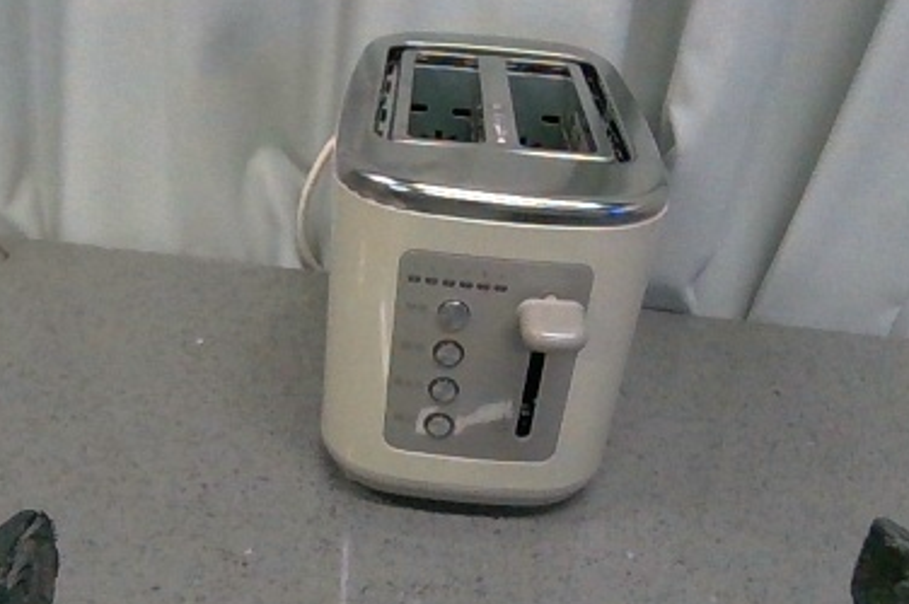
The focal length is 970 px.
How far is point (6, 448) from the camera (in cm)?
52.1
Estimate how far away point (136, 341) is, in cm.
61.3
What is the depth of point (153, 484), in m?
0.50
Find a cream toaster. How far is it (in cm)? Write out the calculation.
Location: (499, 187)
Edge pixels: (326, 258), (644, 282)
Size in pixels = √((644 - 326)² + (282 - 258)²) = 319 px
True size ≈ 14.2 cm
Distance = focal length · true size / size in pixels = 970 · 14.2 / 319 = 43.2 cm
